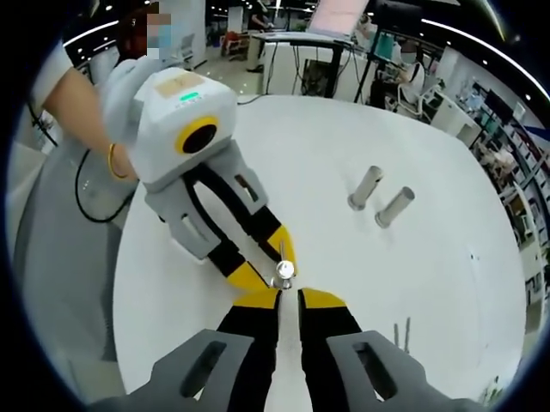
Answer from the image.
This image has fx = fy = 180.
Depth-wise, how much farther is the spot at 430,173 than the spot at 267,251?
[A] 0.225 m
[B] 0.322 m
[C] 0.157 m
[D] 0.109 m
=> C
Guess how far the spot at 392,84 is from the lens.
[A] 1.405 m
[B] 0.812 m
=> A
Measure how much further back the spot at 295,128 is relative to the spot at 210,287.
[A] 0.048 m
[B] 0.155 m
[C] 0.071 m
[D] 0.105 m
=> B
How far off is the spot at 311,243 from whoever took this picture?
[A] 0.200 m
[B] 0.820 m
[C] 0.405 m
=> A
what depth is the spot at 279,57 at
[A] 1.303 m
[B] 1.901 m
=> A
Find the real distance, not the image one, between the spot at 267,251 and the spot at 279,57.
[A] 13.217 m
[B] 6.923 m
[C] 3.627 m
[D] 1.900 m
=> D
